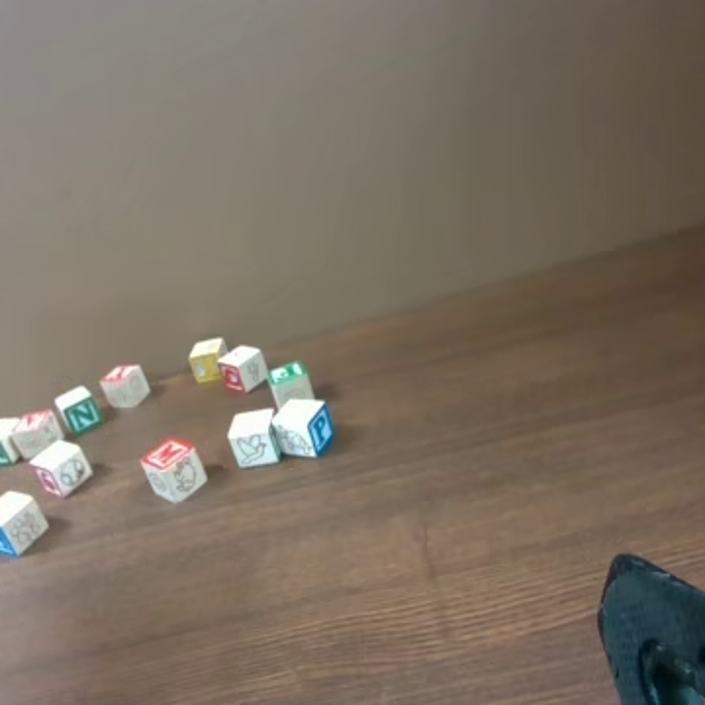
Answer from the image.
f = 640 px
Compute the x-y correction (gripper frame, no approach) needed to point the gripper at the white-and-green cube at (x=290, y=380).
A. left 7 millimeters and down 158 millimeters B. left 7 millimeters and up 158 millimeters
A
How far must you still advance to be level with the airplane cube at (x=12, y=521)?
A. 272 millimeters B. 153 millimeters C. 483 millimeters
A
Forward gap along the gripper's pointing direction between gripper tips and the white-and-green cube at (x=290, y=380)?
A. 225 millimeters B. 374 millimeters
B
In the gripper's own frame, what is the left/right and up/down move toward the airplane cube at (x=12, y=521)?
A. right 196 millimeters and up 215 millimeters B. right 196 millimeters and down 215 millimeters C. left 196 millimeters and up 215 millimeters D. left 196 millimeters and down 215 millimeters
D
